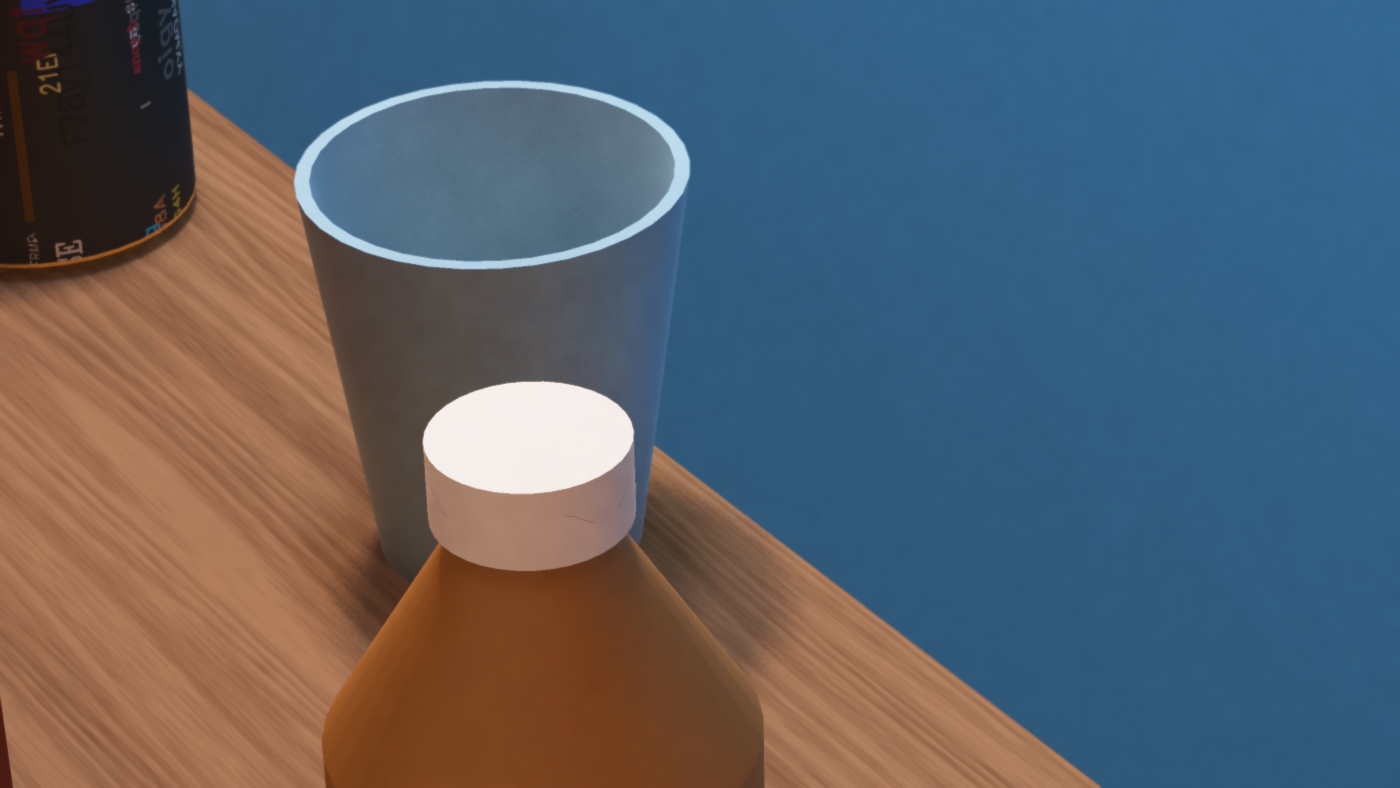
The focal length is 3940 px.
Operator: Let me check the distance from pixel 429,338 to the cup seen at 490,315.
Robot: 0.014 m
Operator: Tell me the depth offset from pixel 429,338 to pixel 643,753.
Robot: -0.217 m
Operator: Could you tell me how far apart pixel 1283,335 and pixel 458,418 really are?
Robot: 0.564 m
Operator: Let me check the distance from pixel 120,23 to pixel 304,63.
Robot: 0.649 m
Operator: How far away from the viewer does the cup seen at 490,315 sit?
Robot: 0.776 m
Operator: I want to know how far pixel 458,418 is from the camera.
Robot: 0.567 m
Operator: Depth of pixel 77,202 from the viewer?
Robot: 0.937 m
